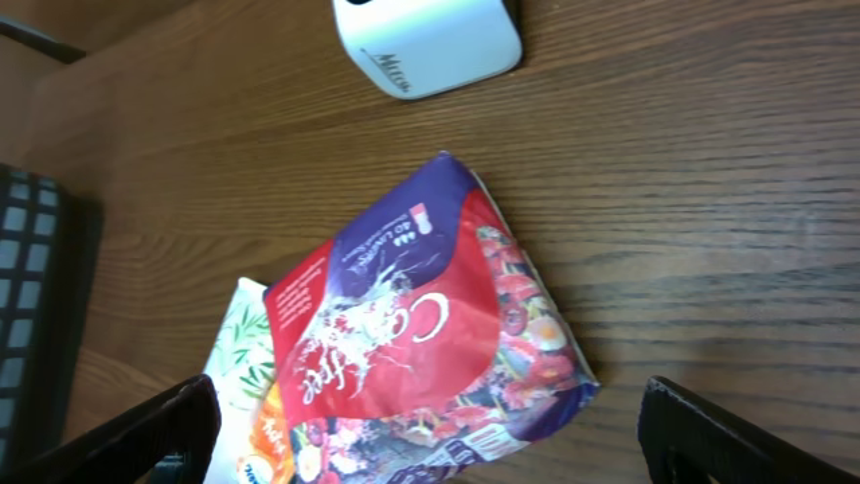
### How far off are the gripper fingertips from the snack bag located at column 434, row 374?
61 mm.

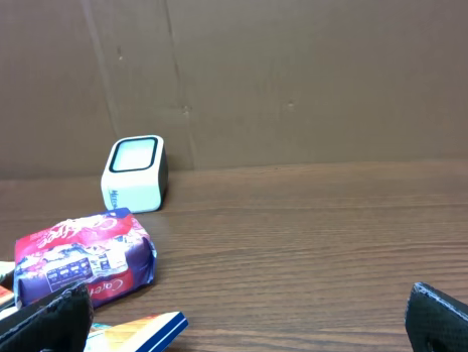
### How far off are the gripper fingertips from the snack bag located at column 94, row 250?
278 mm.

